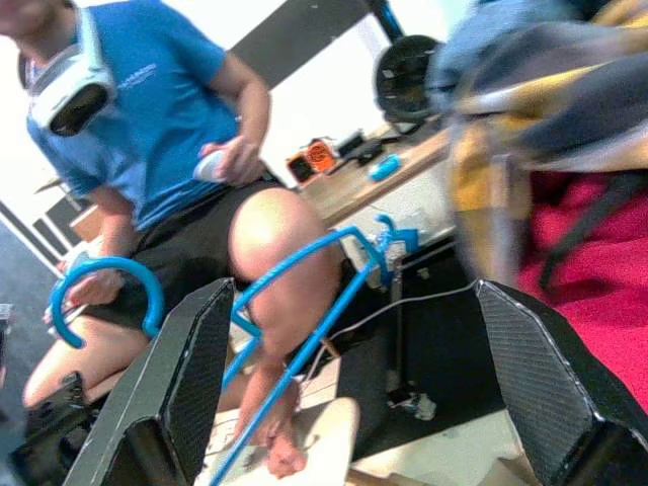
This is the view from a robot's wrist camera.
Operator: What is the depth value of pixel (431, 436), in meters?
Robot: About 1.244 meters.
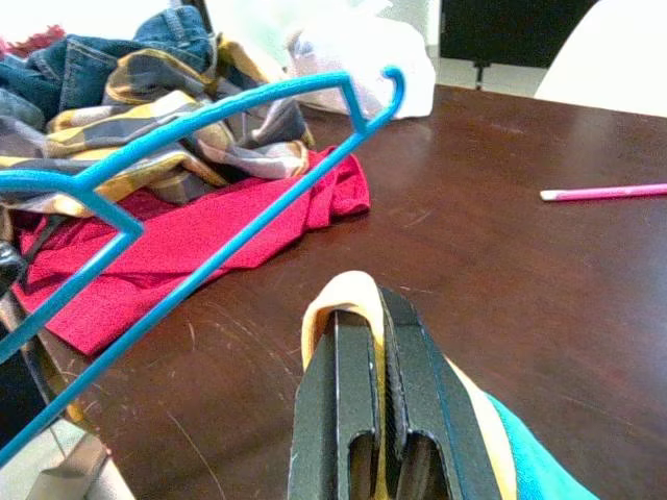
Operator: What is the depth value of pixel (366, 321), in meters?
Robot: About 0.087 meters.
